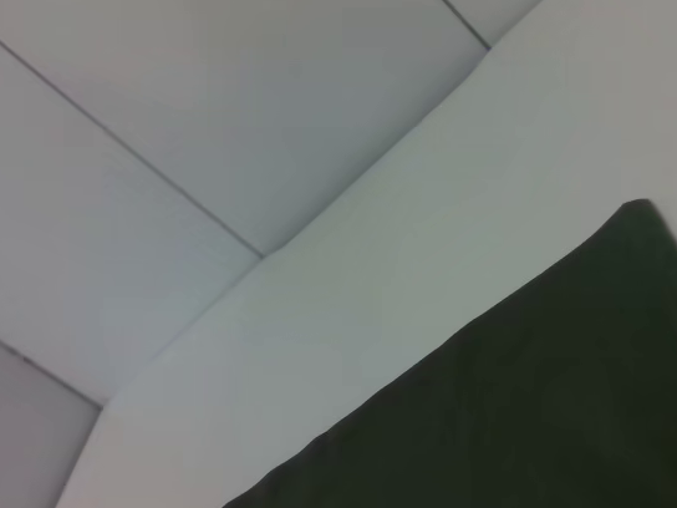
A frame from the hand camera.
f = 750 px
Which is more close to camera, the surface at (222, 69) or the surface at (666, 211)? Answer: surface at (666, 211)
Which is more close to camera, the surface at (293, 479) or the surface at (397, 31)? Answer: surface at (293, 479)
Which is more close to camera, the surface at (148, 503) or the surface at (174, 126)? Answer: surface at (148, 503)
